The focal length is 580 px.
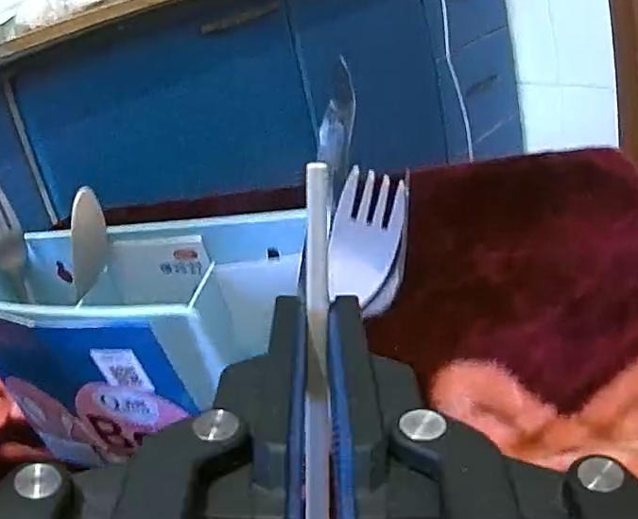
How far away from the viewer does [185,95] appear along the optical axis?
789 mm

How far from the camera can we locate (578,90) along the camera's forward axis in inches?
53.89

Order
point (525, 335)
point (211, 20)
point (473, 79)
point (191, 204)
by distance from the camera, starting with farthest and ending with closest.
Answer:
point (473, 79), point (211, 20), point (191, 204), point (525, 335)

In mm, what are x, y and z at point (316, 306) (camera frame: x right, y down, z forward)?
(-1, 10, 121)

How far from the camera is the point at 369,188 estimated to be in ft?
0.68

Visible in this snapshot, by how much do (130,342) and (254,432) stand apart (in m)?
0.14

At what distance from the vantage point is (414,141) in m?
1.19

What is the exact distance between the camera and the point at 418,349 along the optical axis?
32.2cm

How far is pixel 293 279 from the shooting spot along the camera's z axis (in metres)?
0.26

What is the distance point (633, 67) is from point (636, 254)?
1.13 meters

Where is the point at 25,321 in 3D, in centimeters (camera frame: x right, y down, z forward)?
(-11.9, 2.9, 21.6)

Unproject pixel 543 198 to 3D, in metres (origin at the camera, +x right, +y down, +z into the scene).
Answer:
(0.173, -0.043, 0.422)

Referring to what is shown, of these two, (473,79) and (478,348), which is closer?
(478,348)

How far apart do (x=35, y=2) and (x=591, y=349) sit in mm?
998

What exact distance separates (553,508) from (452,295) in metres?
0.29

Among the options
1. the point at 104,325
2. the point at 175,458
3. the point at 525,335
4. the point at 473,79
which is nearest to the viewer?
the point at 175,458

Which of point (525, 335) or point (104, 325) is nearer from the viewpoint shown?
point (104, 325)

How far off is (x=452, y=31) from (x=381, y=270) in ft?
3.77

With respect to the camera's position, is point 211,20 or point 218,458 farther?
point 211,20

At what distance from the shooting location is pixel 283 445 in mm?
80

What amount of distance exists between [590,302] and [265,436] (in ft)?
0.92

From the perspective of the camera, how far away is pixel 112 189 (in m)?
0.75

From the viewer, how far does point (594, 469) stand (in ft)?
0.23
